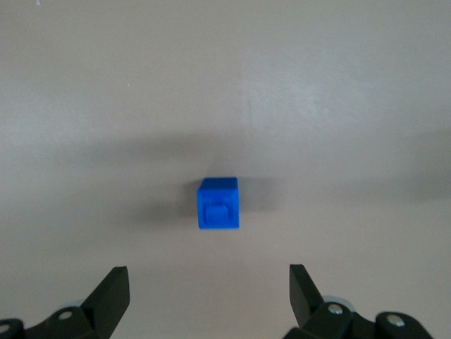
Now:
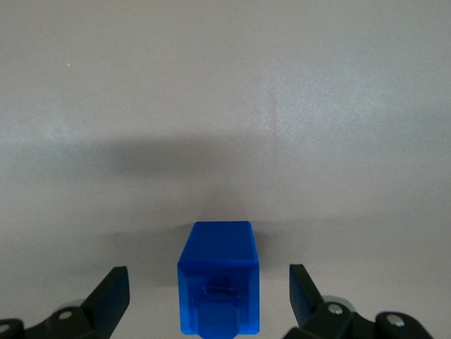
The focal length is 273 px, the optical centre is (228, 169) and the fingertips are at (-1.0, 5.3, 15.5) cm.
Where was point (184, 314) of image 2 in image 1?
[201, 215]
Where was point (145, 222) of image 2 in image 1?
[172, 179]
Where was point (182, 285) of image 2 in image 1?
[198, 202]
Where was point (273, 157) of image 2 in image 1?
[250, 139]
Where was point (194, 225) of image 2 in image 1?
[203, 180]
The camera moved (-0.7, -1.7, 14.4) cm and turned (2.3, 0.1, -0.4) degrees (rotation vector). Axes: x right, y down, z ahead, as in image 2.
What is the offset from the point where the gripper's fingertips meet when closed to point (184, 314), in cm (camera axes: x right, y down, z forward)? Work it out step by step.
Same point in image 1: (201, 215)
Lens distortion: small
With the camera's turn undone = (201, 215) rotated by (-2.3, -0.1, 0.4) degrees = (200, 226)
Disparity in y = 226 − 314 = -88 px
Pixels from centre = 226 − 169 = 57 px
Depth = (focal length × move down − pixels from centre × move ahead) / disparity = (273 × (-1.7) − 57 × 14.4) / (-88) = (-464.1 − 820.8) / (-88) = -1284.9 / (-88) = 14.6 cm
Right of the camera = (x − centre x) × depth / focal length = (184 − 228) × 14.6 / 273 = -2.4 cm
Down from the camera = (y − centre y) × depth / focal length = (314 − 169) × 14.6 / 273 = 7.8 cm
From the fingertips = (right, down, depth) − fingertips = (-2.4, 7.8, 14.6) − (-1.0, 5.3, 15.5) = (-1.4, 2.5, -0.9) cm
If I closed now, would that point be between the fingertips? no
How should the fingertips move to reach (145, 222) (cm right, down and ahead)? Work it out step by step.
Same point in image 1: (172, 179)
Lens distortion: small, but the shift is too small to rely on once the turn is undone
Depth ≈ 21.9 cm
Right of the camera = (x − centre x) × depth / focal length = (145 − 228) × 21.9 / 273 = -6.7 cm
Down from the camera = (y − centre y) × depth / focal length = (222 − 169) × 21.9 / 273 = 4.3 cm
From the fingertips = (right, down, depth) − fingertips = (-6.7, 4.3, 21.9) − (-1.0, 5.3, 15.5) = (-5.7, -1.0, 6.4) cm
If I closed now, would that point be between the fingertips? no
